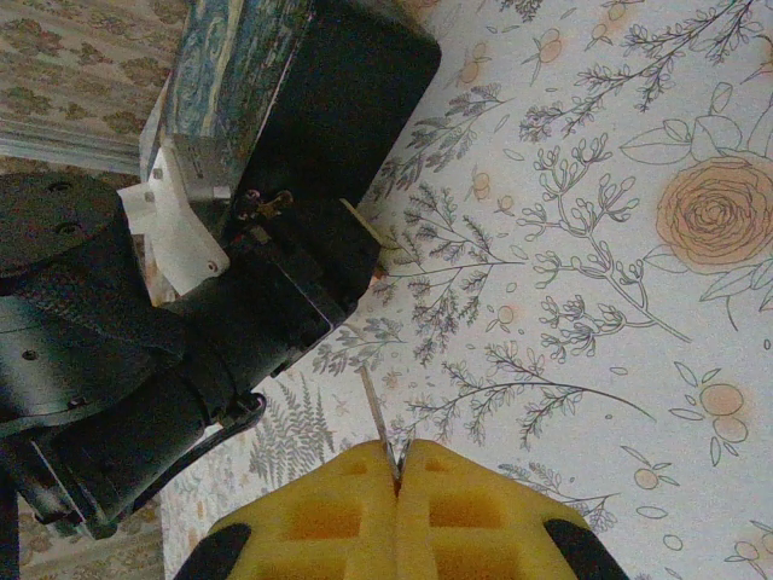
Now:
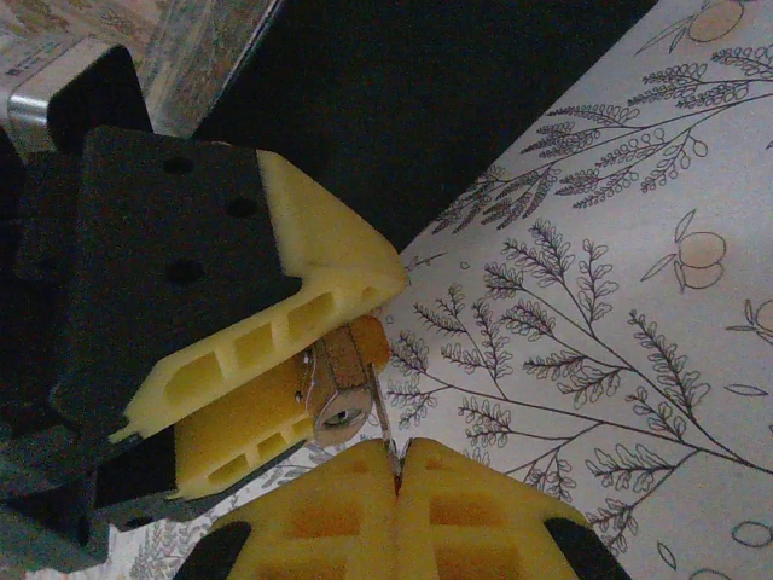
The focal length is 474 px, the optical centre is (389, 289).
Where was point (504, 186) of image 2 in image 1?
[402, 168]
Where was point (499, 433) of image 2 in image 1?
[426, 289]
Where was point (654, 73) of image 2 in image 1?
[452, 99]
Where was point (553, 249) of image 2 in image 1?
[430, 194]
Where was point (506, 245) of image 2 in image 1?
[410, 198]
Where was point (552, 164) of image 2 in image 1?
[421, 152]
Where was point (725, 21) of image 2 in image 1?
[472, 72]
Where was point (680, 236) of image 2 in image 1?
[474, 177]
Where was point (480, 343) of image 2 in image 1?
[409, 251]
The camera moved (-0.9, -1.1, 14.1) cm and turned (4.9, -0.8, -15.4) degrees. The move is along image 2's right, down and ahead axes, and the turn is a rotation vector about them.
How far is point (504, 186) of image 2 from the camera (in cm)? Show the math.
Same point in image 1: (402, 168)
Lens distortion: small
Corrected for the turn = (402, 168) rotated by (-4.9, 0.8, 15.4) degrees = (434, 218)
Shift in x = 434 - 504 = -70 px
Pixels from centre = 434 - 389 = 45 px
Depth = (focal length * move right - pixels from centre * move ahead) / shift = (474 * (-0.9) - 45 * 14.1) / (-70) = (-426.6 - 634.5) / (-70) = -1061.1 / (-70) = 15.2 cm
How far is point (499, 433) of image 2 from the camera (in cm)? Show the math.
Same point in image 1: (426, 289)
Lens distortion: small
Corrected for the turn = (426, 289) rotated by (-4.9, 0.8, 15.4) degrees = (426, 340)
Shift in y = 340 - 433 = -93 px
Pixels from centre = 340 - 289 = 51 px
Depth = (focal length * move down - pixels from centre * move ahead) / shift = (474 * (-1.1) - 51 * 14.1) / (-93) = (-521.4 - 719.1) / (-93) = -1240.5 / (-93) = 13.3 cm
